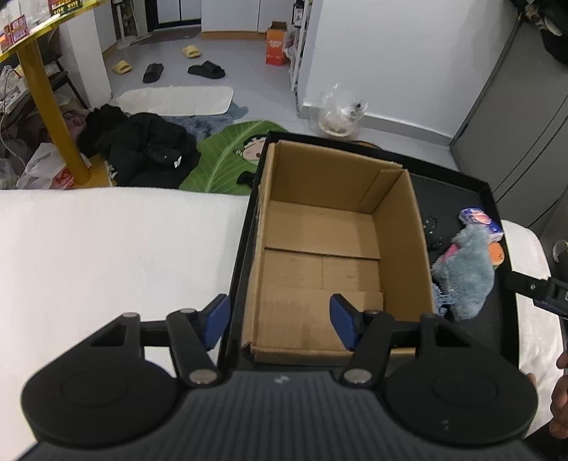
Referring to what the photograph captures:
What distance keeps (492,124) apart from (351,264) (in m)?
1.254

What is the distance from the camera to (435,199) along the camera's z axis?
1.205 feet

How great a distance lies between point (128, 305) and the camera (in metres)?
0.252

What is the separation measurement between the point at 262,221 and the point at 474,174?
1.366 metres

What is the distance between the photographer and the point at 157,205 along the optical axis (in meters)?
0.318

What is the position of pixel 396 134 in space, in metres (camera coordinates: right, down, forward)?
(0.609, -0.532, 1.212)

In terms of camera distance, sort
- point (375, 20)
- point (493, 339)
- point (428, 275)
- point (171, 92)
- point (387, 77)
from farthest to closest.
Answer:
point (171, 92) > point (387, 77) > point (375, 20) > point (493, 339) > point (428, 275)

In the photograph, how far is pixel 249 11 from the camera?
4.913 feet

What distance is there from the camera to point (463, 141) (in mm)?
1135

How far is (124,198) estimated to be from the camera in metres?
0.317

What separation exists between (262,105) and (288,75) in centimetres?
42.0

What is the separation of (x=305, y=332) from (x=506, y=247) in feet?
1.143

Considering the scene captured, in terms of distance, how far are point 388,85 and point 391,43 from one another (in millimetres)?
219

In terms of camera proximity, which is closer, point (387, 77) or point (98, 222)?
point (98, 222)

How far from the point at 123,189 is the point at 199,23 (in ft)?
8.683

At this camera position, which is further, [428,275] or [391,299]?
[391,299]

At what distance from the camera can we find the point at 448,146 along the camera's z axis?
1239mm

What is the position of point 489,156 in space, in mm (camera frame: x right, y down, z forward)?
(1019, -384, 938)

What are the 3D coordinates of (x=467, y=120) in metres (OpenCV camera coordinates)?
(1.014, -0.624, 1.060)

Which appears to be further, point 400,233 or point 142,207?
point 142,207

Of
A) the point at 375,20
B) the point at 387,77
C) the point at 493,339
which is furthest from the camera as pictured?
the point at 387,77

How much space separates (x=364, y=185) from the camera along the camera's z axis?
0.300 meters

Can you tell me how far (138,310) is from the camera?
9.91 inches
